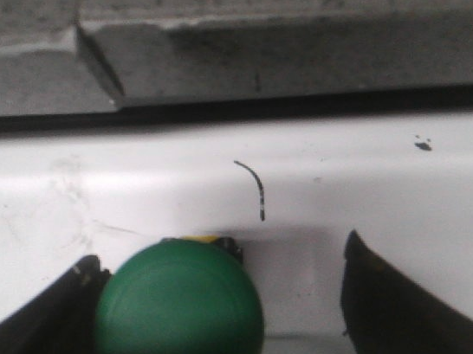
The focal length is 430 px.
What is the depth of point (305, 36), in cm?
10.1
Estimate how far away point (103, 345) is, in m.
0.093
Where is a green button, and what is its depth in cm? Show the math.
Pixel: (180, 321)
Edge pixels: (97, 312), (261, 312)
Apparent size = 261 − 97 = 164 px
Real size ≈ 3.7 cm
Depth = focal length × real size / apparent size = 430 × 3.7 / 164 = 9.7 cm
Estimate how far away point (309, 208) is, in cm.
17.5
